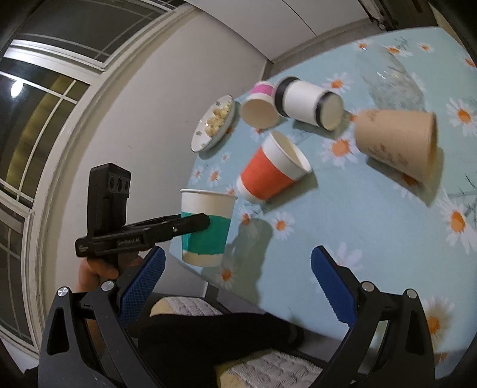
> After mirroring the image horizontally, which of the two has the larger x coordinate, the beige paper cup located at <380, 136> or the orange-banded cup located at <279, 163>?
the orange-banded cup
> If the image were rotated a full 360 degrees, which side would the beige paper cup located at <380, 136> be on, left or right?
right
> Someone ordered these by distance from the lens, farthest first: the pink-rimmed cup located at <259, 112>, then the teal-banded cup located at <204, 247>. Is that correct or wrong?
correct
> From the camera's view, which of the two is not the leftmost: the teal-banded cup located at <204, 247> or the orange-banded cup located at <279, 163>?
the orange-banded cup
